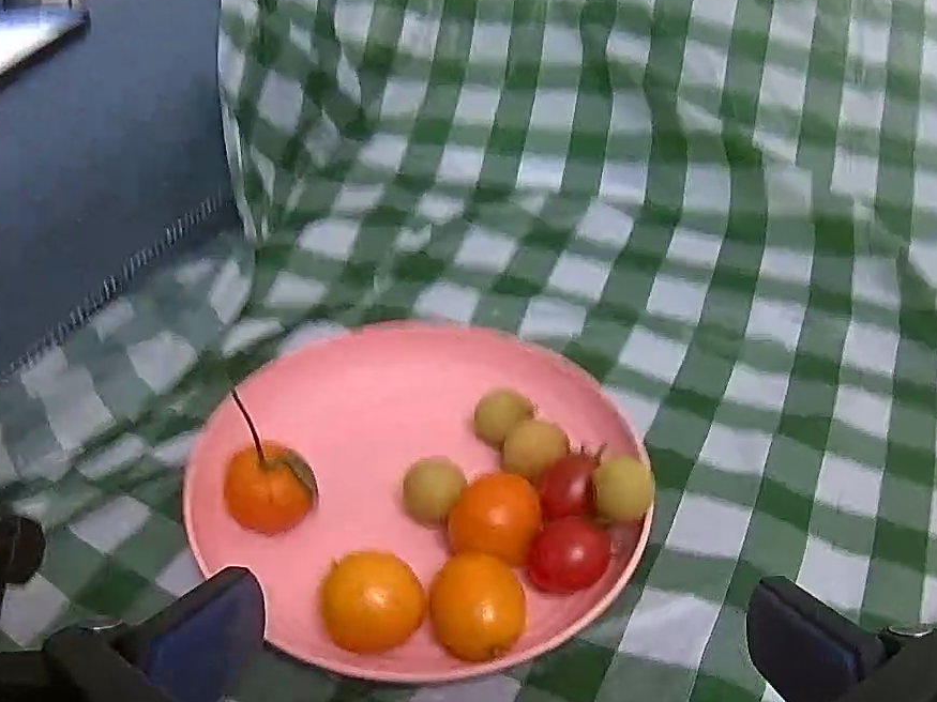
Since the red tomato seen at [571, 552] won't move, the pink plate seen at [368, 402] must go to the right in the image to meet it.
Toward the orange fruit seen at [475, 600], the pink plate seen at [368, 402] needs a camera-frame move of 5.6 centimeters to the right, 6.9 centimeters down and 10.8 centimeters back.
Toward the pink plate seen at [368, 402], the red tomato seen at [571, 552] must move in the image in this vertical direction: up.
